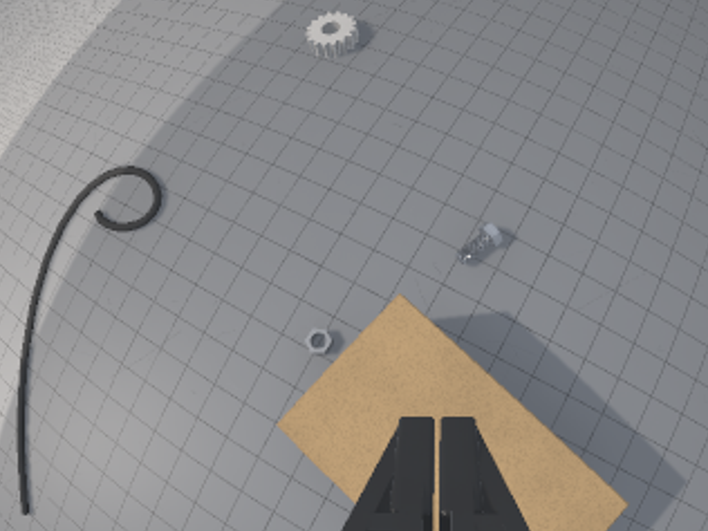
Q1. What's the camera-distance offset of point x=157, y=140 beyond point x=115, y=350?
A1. 1.9 in, approximately.

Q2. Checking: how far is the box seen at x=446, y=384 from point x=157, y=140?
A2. My estimate is 10.6 in.

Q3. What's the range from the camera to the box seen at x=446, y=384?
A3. Depth: 7.8 in.

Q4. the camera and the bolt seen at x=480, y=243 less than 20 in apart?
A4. yes

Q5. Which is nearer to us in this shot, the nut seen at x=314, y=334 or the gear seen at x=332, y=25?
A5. The nut is nearer the lens.

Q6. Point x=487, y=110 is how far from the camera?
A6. Roughly 11.9 in.

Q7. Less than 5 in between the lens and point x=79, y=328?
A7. no

